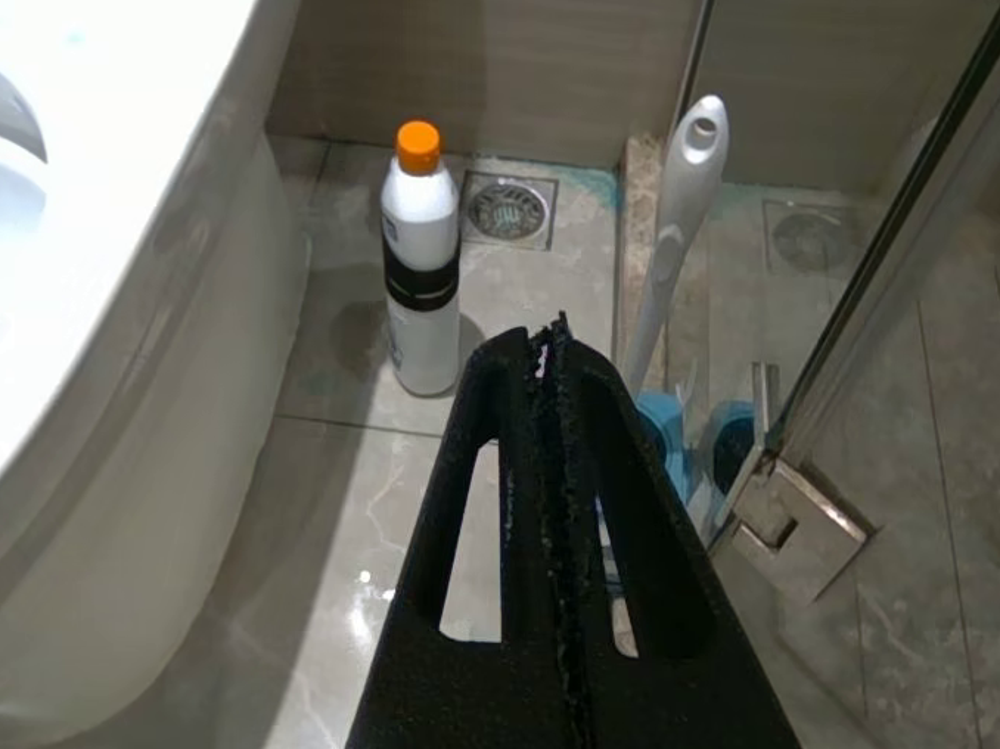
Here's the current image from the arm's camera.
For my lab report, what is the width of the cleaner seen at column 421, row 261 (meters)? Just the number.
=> 0.062
